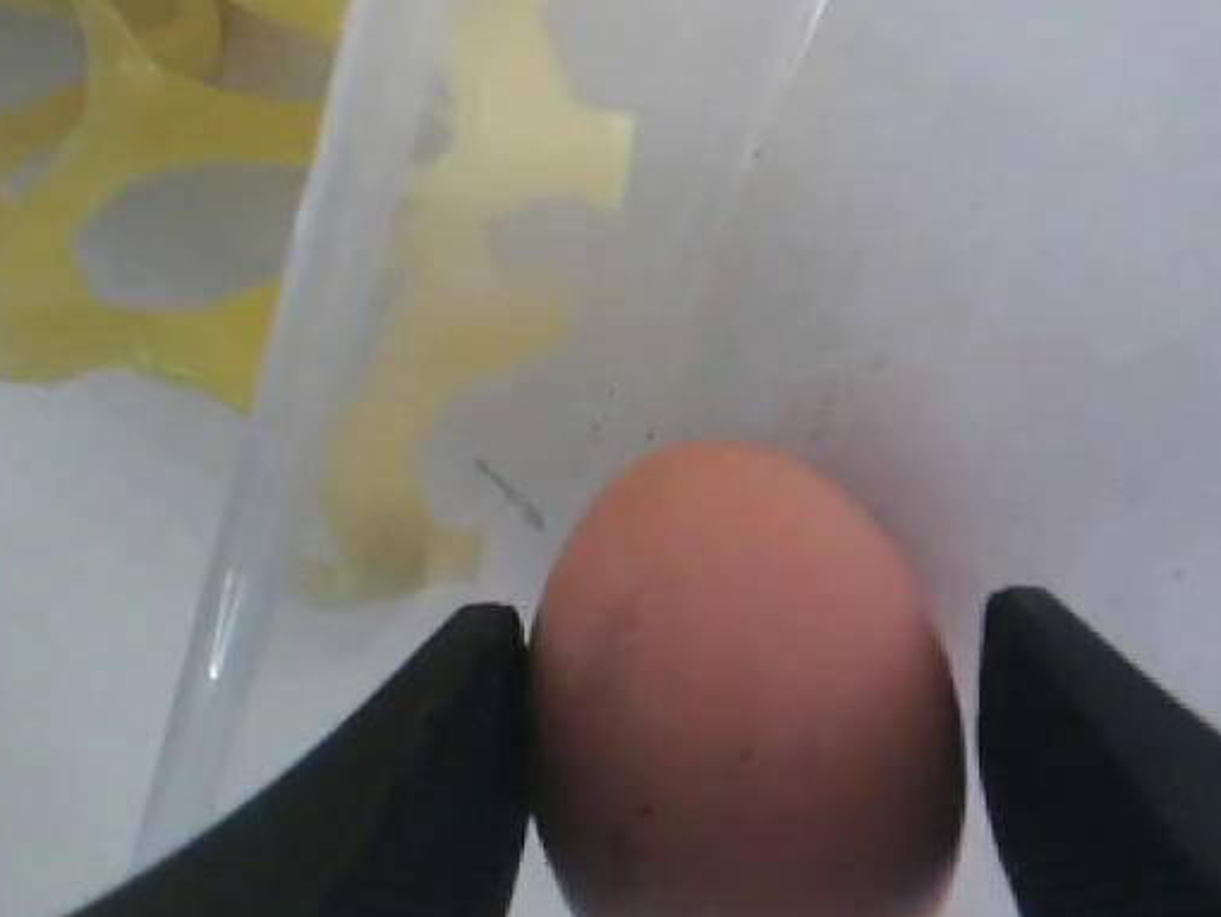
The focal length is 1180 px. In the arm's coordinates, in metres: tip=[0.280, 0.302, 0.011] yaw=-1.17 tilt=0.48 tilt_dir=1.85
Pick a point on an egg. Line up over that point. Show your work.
Egg: pixel (745, 702)
Going straight down, the gripper lands at: (751, 685)
Error right in the picture ≈ 0.007 m
Error up in the picture ≈ 0.010 m
Picture right, in the arm's axes = (cos(yaw), sin(yaw)) = (cos(-1.17), sin(-1.17)) = (0.390, -0.921)
Picture up, in the arm's axes = (-sin(yaw), cos(yaw)) = (0.921, 0.390)
Move = error right * picture right + error up * picture up = 0.007 * (0.390, -0.921) + 0.010 * (0.921, 0.390) = (0.012, -0.003) m
New position = tip + move = (0.280, 0.302) + (0.012, -0.003) = (0.292, 0.299) m
Length of the move = sqrt(0.012^2 + (-0.003)^2) = 0.012 m
Lined up before the move (within 0.02 m)? 0.012 < 0.02, so yes
